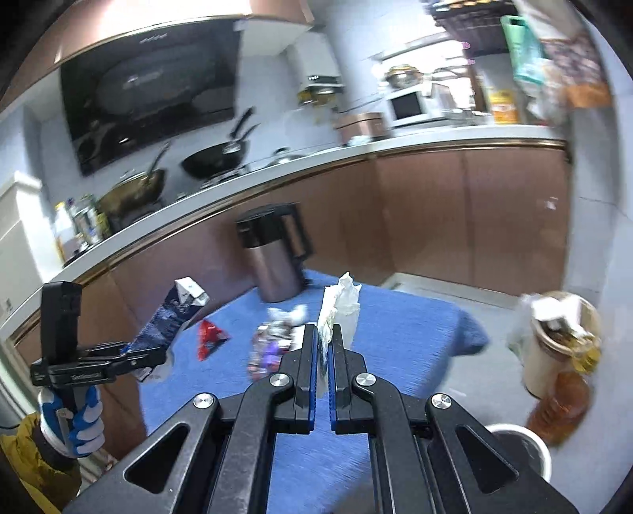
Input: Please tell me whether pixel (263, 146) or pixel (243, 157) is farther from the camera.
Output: pixel (263, 146)
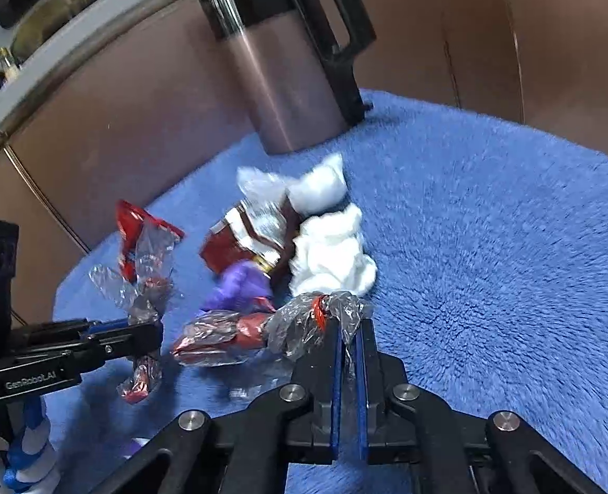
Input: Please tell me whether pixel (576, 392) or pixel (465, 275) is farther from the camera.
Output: pixel (465, 275)
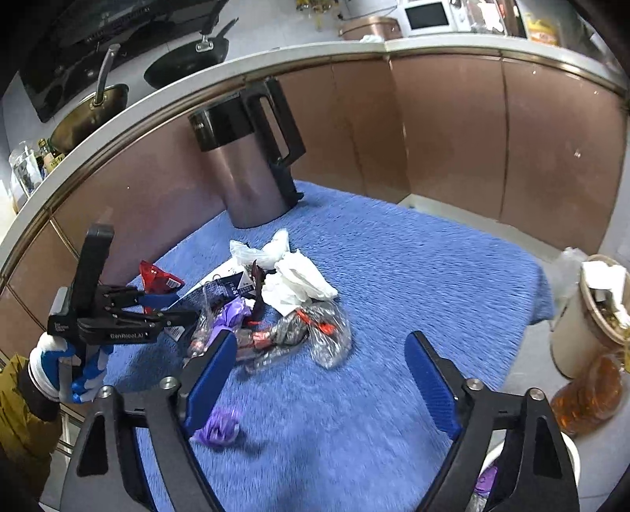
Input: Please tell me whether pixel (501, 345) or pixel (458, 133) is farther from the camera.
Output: pixel (458, 133)
